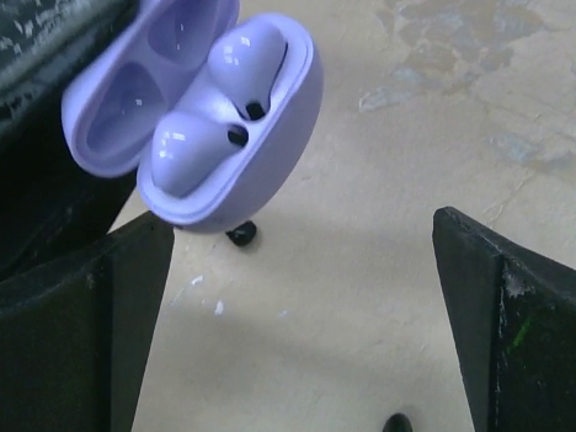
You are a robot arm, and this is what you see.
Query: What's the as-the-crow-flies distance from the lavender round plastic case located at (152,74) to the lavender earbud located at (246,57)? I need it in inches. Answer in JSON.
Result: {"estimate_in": 0.7}
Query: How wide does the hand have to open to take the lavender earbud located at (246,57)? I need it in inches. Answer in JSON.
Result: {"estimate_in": 0.5}
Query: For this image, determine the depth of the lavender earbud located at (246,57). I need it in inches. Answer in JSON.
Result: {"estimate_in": 3.6}
